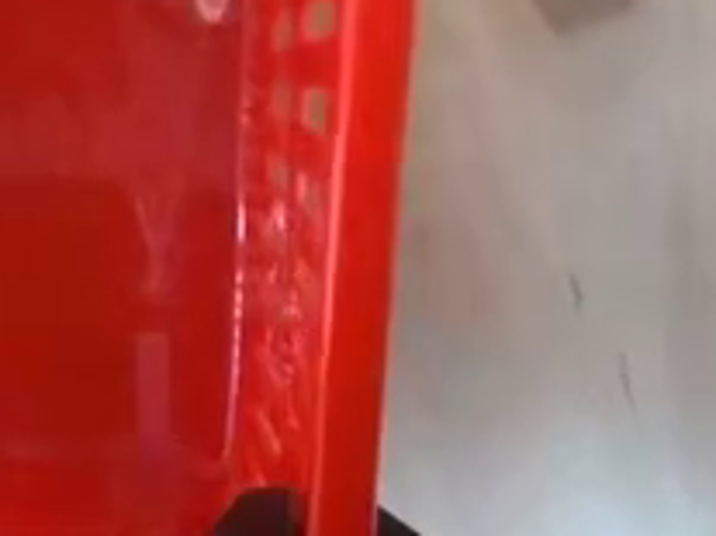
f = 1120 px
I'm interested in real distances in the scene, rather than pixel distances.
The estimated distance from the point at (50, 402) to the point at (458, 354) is 5 centimeters.
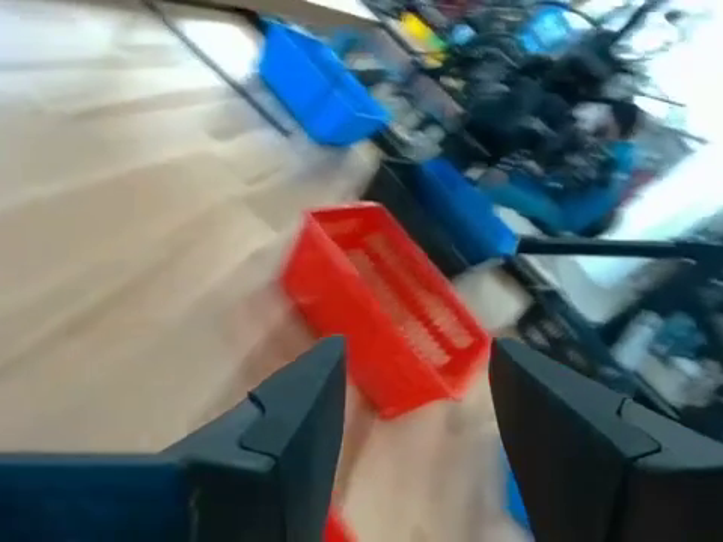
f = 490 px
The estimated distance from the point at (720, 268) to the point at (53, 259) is 78 centimeters.
